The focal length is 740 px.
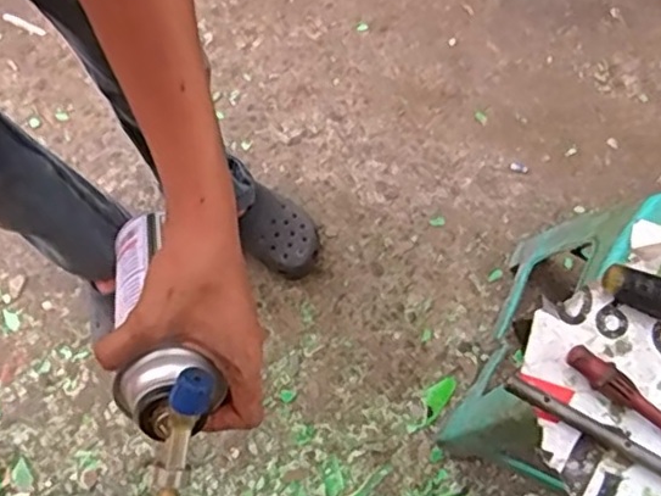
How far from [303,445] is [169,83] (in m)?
0.77

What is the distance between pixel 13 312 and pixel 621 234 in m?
0.89

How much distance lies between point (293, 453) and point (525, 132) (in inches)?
24.30

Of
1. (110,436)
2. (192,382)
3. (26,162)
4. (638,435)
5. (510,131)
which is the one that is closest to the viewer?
(192,382)

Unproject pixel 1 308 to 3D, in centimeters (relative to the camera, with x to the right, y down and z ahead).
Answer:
(-49.9, 9.3, 114.9)

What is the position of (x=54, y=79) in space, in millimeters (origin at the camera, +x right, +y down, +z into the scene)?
(-456, -277, 1252)

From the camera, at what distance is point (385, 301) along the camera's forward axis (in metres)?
1.12

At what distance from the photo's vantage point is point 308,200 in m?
1.17

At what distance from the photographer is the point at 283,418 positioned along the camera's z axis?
1.08 meters

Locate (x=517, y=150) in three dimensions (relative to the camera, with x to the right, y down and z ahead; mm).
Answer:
(300, -155, 1181)

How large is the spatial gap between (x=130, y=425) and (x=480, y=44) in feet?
2.69

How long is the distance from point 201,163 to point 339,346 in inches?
29.01

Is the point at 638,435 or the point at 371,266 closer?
the point at 638,435

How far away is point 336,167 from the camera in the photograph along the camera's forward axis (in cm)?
118.5

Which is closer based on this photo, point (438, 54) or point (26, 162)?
point (26, 162)

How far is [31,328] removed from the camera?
1.14 meters

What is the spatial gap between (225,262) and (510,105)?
0.90 meters

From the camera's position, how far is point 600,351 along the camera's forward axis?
2.063ft

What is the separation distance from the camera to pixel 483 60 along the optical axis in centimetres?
123.4

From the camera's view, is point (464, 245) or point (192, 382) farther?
point (464, 245)

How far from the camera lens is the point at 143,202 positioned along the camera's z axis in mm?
1187

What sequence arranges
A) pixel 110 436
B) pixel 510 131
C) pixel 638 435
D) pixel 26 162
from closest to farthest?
pixel 638 435 → pixel 26 162 → pixel 110 436 → pixel 510 131

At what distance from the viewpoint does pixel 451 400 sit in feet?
3.54
